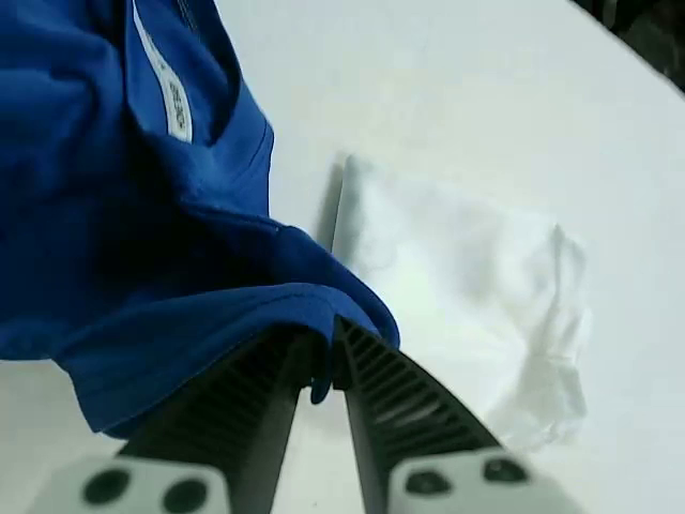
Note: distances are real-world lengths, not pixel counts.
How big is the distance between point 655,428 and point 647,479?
0.03 meters

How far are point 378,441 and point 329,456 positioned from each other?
162 millimetres

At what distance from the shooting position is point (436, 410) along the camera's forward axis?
3.71 inches

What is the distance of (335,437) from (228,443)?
6.42 inches

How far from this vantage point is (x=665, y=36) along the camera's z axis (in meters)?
1.71

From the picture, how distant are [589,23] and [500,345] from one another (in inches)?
11.51

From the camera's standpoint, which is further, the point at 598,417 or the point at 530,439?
the point at 598,417

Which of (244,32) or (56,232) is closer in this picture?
(56,232)

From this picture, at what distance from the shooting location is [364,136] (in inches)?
10.98

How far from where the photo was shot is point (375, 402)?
0.318ft

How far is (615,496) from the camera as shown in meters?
0.30

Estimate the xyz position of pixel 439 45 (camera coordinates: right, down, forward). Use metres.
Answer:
(0.057, -0.139, 0.317)

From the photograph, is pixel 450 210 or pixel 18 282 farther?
pixel 450 210

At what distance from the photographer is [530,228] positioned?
284mm

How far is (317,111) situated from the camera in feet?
0.88

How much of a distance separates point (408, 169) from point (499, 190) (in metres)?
0.07

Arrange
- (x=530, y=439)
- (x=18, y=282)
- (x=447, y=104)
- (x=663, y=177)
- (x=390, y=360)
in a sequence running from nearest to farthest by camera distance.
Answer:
(x=390, y=360) → (x=18, y=282) → (x=530, y=439) → (x=447, y=104) → (x=663, y=177)

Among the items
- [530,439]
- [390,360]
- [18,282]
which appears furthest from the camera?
[530,439]

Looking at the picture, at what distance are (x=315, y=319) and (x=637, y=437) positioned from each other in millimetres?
297

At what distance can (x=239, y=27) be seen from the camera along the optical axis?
10.21 inches

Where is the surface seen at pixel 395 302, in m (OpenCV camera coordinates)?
(0.021, 0.022, 0.235)

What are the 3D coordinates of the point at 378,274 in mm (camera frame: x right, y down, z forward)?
(13, 8, 236)

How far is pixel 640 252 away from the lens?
361 mm
